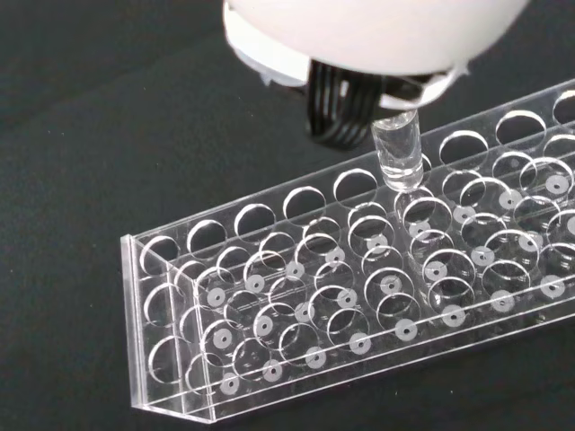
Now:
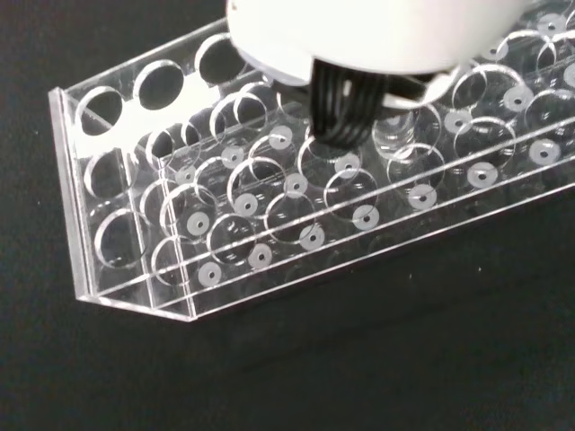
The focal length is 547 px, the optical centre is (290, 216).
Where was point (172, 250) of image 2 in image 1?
[200, 365]
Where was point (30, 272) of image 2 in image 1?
[77, 372]
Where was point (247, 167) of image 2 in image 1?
[266, 297]
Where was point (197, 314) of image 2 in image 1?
[216, 418]
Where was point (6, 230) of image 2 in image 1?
[59, 333]
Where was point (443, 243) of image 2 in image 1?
[423, 370]
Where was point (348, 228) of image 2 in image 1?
[345, 351]
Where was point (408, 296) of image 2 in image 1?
[393, 414]
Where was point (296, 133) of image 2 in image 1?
[307, 268]
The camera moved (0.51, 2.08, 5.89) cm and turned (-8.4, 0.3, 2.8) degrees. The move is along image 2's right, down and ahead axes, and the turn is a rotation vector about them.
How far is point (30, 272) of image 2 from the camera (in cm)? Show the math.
Same point in image 1: (77, 372)
Lens distortion: small
With the camera's turn undone = (77, 372) rotated by (8.4, -0.3, -2.8) degrees = (86, 298)
Disparity in x = 86 − 30 = 56 px
Pixels from centre = 86 − 290 = -204 px
Depth = (focal length × move right − pixels from centre × move ahead) ÷ disparity = (547 × 0.51 − (-204) × 5.89) ÷ 56 = (278.97 − (-1201.56)) ÷ 56 = 1480.53 ÷ 56 = 26.4 cm
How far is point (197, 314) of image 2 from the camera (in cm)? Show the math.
Same point in image 1: (216, 418)
Lens distortion: small
With the camera's turn undone = (216, 418) rotated by (8.4, -0.3, -2.8) degrees = (224, 334)
Disparity in x = 224 − 197 = 27 px
Pixels from centre = 224 − 290 = -66 px
Depth = (focal length × move right − pixels from centre × move ahead) ÷ disparity = (547 × 0.51 − (-66) × 5.89) ÷ 27 = (278.97 − (-388.74)) ÷ 27 = 667.71 ÷ 27 = 24.7 cm
